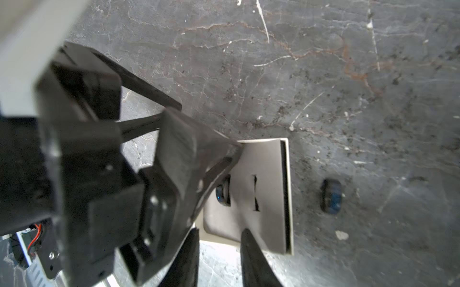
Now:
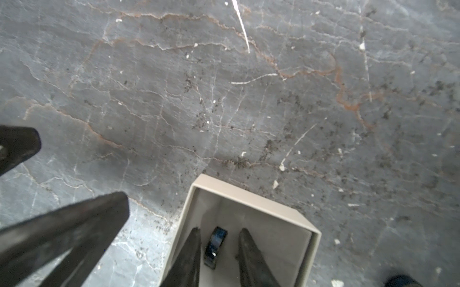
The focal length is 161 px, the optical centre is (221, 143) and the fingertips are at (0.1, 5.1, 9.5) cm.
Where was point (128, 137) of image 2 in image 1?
[181, 107]
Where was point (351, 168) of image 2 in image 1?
[358, 128]
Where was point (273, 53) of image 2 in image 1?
[287, 41]
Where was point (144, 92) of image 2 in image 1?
[193, 77]
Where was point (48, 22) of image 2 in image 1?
[145, 40]
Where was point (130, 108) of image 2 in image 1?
[184, 88]
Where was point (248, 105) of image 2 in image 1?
[266, 81]
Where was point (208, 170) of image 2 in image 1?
[232, 129]
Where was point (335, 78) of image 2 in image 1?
[342, 54]
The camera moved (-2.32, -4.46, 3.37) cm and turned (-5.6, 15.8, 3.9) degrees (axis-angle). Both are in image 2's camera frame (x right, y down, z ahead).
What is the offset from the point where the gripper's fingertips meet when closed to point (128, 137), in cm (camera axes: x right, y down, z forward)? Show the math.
Same point in image 1: (181, 107)
Lens distortion: small
Corrected for the turn = (181, 107) rotated by (5.6, -15.8, -3.9) degrees = (123, 89)
Disparity in y = 89 - 137 = -48 px
Pixels from centre = 89 - 143 = -54 px
Depth = (focal length * move down - pixels from centre * move ahead) / disparity = (161 * (-4.46) - (-54) * 3.37) / (-48) = (-718.06 - (-181.98)) / (-48) = -536.08 / (-48) = 11.2 cm
Right of the camera = (x - centre x) * depth / focal length = (128 - 221) * 11.2 / 161 = -6.5 cm
Down from the camera = (y - centre y) * depth / focal length = (137 - 143) * 11.2 / 161 = -0.4 cm
From the fingertips = (right, down, depth) - fingertips = (-6.5, -0.4, 11.2) - (0.1, 5.1, 9.5) = (-6.6, -5.5, 1.7) cm
Would the fingertips close on that exact spot? no
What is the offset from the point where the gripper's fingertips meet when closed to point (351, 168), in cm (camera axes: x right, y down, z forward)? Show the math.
Same point in image 1: (358, 128)
Lens distortion: small
Corrected for the turn = (358, 128) rotated by (5.6, -15.8, -3.9) degrees = (295, 109)
Disparity in y = 109 - 168 = -59 px
Pixels from centre = 109 - 143 = -34 px
Depth = (focal length * move down - pixels from centre * move ahead) / disparity = (161 * (-4.46) - (-34) * 3.37) / (-59) = (-718.06 - (-114.58)) / (-59) = -603.48 / (-59) = 10.2 cm
Right of the camera ≈ 8.3 cm
Down from the camera ≈ 1.4 cm
From the fingertips = (right, down, depth) - fingertips = (8.3, 1.4, 10.2) - (0.1, 5.1, 9.5) = (8.2, -3.7, 0.7) cm
Would the fingertips close on that exact spot? no
